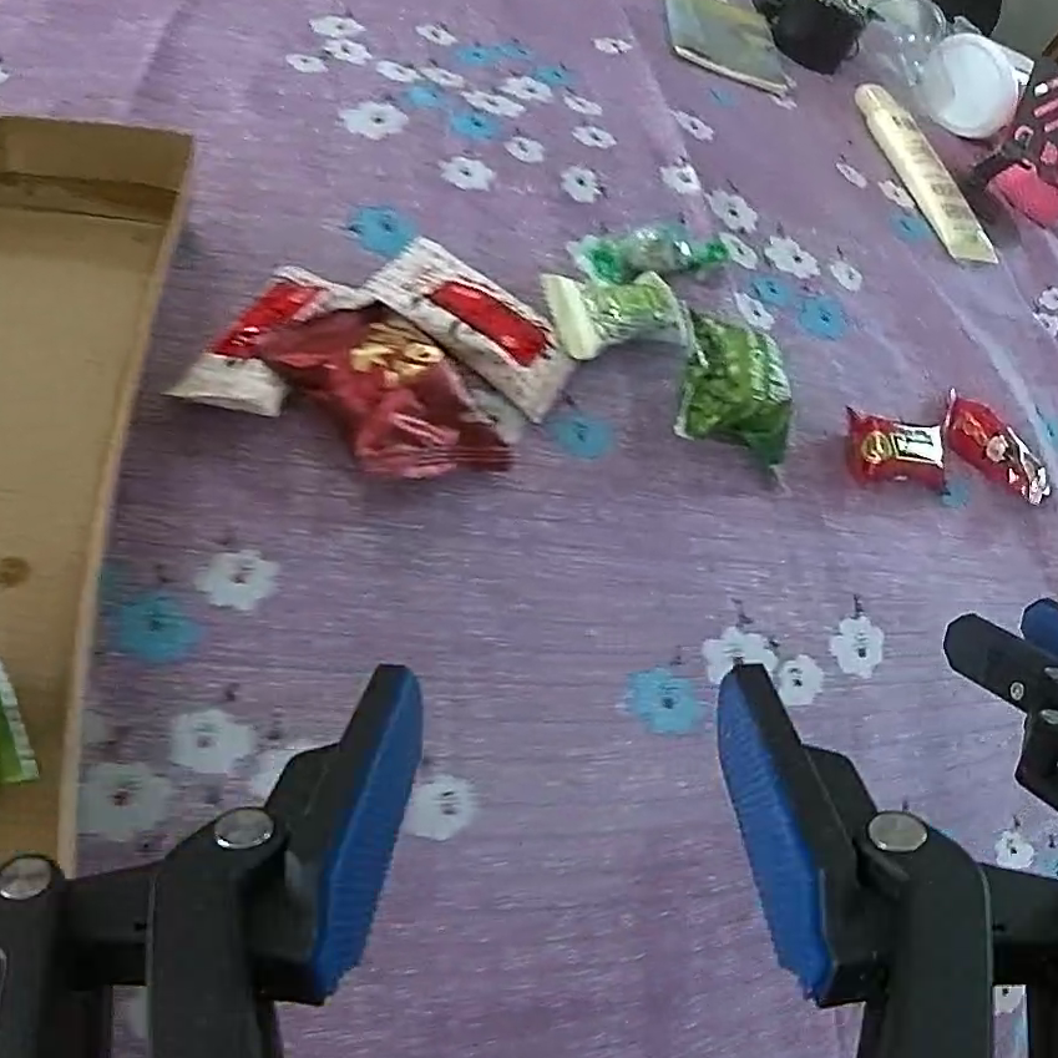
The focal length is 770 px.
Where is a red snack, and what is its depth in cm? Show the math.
Location: (403, 406)
Opposite edges: (347, 438), (441, 350)
Span in pixels = √((441 - 347)² + (438 - 350)²) = 129 px
True span ≈ 3.6 cm
Depth = focal length · true span / span in pixels = 770 · 3.6 / 129 = 21.5 cm
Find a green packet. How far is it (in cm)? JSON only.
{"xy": [735, 378], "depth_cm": 25.0}
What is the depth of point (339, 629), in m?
0.196
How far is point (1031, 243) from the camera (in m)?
0.452
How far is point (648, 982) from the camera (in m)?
0.176
